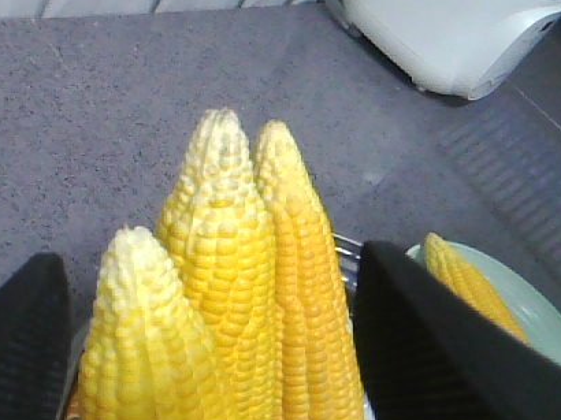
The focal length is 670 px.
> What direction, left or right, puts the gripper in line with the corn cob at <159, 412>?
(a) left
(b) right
(a)
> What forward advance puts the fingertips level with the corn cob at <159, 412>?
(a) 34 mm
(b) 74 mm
(a)
